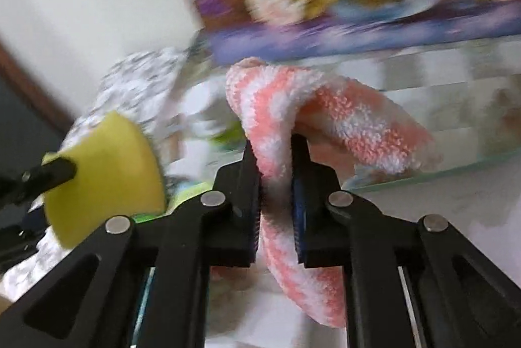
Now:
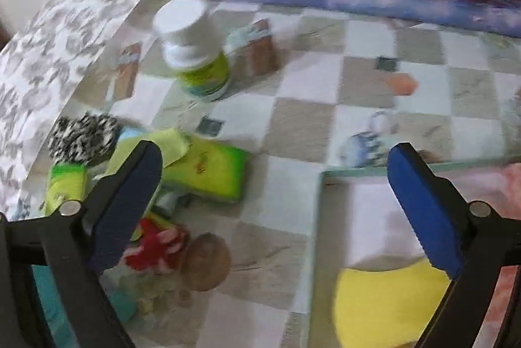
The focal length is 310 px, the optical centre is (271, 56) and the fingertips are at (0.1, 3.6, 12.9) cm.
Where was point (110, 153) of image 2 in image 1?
[171, 203]
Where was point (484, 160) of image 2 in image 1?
[460, 168]
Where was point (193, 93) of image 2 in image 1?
[226, 148]
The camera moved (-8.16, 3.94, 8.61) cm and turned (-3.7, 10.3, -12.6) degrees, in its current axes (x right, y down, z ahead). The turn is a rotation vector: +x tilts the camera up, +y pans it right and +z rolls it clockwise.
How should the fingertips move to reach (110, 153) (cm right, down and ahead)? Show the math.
In image 1: (171, 203)
Lens distortion: large, but it mostly cancels out here
Without the rotation = (171, 203) rotated by (3.7, -10.3, 12.6) degrees = (79, 158)
Disparity in x = 79 - 110 = -31 px
Pixels from centre = 79 - 271 = -192 px
Depth = (focal length × move right - pixels from centre × move ahead) / disparity = (310 × (-8.16) - (-192) × 8.61) / (-31) = (-2529.6 - (-1653.12)) / (-31) = -876.48 / (-31) = 28.3 cm
Right of the camera ≈ -16.9 cm
Down from the camera ≈ 10.2 cm
Offset = (right, down, depth) - fingertips = (-16.9, 10.2, 28.3) - (0.1, 3.6, 12.9) = (-17.0, 6.6, 15.4) cm
Between the fingers? no
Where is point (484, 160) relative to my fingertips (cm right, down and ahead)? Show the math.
In image 1: (460, 168)
Lens distortion: too large to triangulate
Estimated depth ≈ 21.7 cm
Right of the camera ≈ 19.0 cm
Down from the camera ≈ 9.2 cm
Offset = (right, down, depth) - fingertips = (19.0, 9.2, 21.7) - (0.1, 3.6, 12.9) = (18.9, 5.6, 8.8) cm
Between the fingers? no
